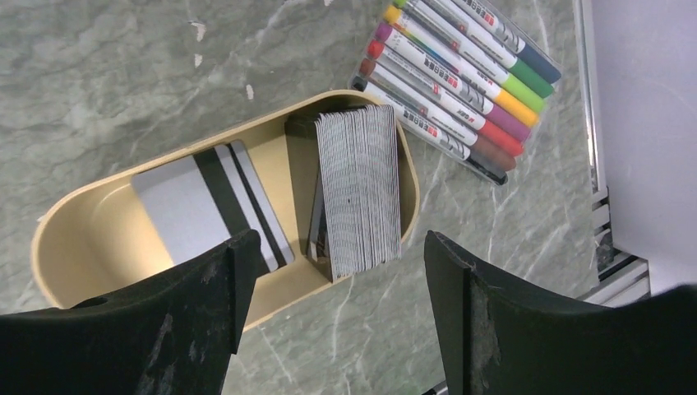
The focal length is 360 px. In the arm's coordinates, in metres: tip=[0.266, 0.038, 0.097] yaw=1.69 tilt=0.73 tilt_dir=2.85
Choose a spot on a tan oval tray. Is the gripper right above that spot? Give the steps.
Tan oval tray: pixel (98, 247)
Going straight down, the gripper lands at: (319, 217)
Gap right in the image: about -0.116 m
Gap up in the image: about -0.018 m
Image right, in the arm's axes = (cos(yaw), sin(yaw)) = (cos(1.69), sin(1.69)) = (-0.119, 0.993)
Image up, in the arm's axes = (-sin(yaw), cos(yaw)) = (-0.993, -0.119)
Move = gap right * image right + gap up * image up = -0.116 * (-0.119, 0.993) + (-0.018) * (-0.993, -0.119) = (0.032, -0.113) m
New position = tip + move = (0.266, 0.038) + (0.032, -0.113) = (0.298, -0.075) m
Distance to move = sqrt(0.032^2 + (-0.113)^2) = 0.117 m
Lined up (within 0.02 m)? 0.117 >= 0.02, so no
